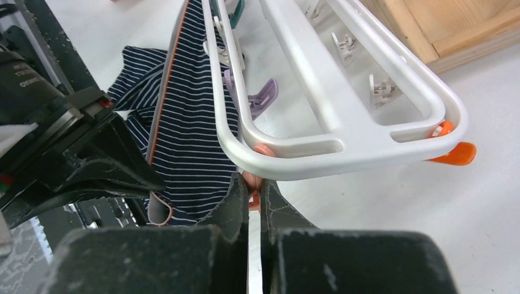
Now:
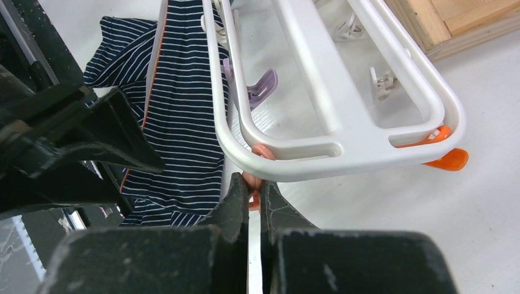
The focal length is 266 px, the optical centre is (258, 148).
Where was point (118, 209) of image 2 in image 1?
[133, 220]
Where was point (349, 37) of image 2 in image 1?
[348, 57]
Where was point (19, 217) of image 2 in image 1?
[41, 228]
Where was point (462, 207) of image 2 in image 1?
[459, 214]
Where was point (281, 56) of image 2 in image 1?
[286, 76]
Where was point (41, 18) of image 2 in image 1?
[65, 45]
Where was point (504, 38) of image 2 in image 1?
[490, 57]
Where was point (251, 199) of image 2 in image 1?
on the gripper
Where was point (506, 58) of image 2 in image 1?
[493, 75]
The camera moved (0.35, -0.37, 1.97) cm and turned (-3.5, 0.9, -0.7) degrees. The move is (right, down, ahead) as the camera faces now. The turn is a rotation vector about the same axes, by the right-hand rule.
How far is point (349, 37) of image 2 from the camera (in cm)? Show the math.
Match in image 1: (348, 57)
Lens distortion: small
With the camera's turn undone = (348, 57) rotated by (3.5, -0.9, 0.7) degrees = (347, 40)
Parallax in y = 40 - 37 = 3 px, too small to triangulate
Depth: about 27.3 cm
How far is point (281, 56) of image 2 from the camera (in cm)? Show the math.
Match in image 1: (286, 76)
Lens distortion: small
With the camera's turn undone = (286, 76) rotated by (3.5, -0.9, 0.7) degrees = (283, 59)
Parallax in y = 59 - 56 = 3 px, too small to triangulate
Depth: about 28.8 cm
